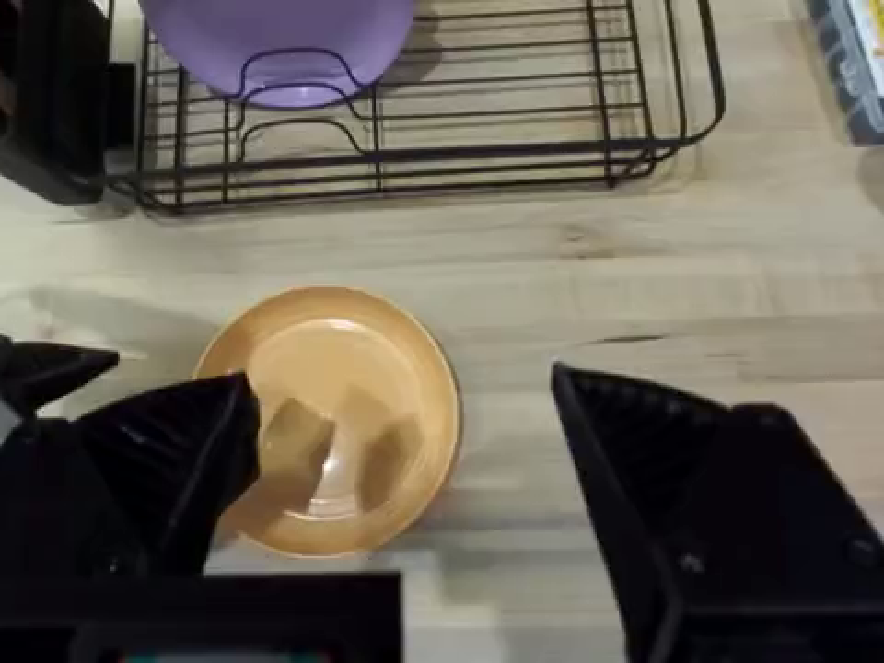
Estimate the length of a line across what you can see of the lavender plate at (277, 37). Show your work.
Real size ≈ 15.5 cm
Opposite edges: (170, 55), (396, 55)
Size in the image = 396 - 170 = 226 px
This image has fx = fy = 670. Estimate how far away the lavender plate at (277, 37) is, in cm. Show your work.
Distance = focal length × real size / size in the image = 670 × 15.5 / 226 = 46.0 cm
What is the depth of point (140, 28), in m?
0.53
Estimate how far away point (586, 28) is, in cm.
51.2
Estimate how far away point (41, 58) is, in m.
0.40
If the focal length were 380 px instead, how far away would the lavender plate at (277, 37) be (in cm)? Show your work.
Distance = focal length × real size / size in the image = 380 × 15.5 / 226 = 26.1 cm
